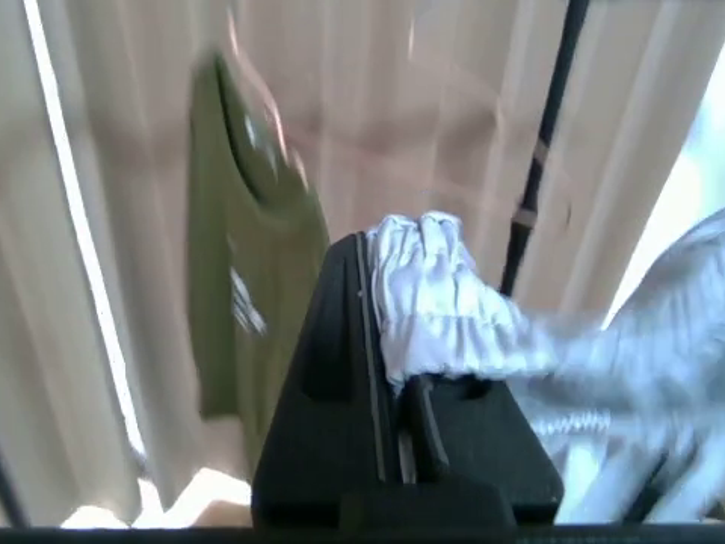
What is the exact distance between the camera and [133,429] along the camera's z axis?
935 millimetres

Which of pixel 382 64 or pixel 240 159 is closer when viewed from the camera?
pixel 240 159

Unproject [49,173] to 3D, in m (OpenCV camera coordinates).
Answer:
(-0.434, -0.137, 0.658)

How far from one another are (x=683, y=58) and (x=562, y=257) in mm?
517

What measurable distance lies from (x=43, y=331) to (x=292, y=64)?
60.2 centimetres

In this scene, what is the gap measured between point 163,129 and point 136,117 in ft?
0.130

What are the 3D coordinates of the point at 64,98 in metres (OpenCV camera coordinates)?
(-0.387, -0.225, 0.618)

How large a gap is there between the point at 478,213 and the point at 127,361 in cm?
76.0

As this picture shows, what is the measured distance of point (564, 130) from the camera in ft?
3.548

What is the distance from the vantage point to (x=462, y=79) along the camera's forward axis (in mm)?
915

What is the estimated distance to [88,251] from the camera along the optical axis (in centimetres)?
72.8

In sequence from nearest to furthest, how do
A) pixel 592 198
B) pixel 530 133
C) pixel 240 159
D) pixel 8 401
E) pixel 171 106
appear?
pixel 240 159 < pixel 171 106 < pixel 8 401 < pixel 530 133 < pixel 592 198

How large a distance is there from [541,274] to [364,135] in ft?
2.228

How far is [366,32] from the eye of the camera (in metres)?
0.788

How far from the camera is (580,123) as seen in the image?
1.107 meters

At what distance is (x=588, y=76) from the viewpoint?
1.050 meters

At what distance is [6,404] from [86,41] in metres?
0.628

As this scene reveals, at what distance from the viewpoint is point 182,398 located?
3.161ft

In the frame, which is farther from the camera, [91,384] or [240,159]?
[91,384]

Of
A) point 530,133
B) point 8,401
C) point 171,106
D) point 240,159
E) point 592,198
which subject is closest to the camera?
point 240,159

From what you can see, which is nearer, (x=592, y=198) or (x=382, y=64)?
(x=382, y=64)

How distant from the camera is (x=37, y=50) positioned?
1.913 ft

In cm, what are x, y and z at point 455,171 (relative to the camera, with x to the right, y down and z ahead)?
(18.3, -20.4, 100.7)
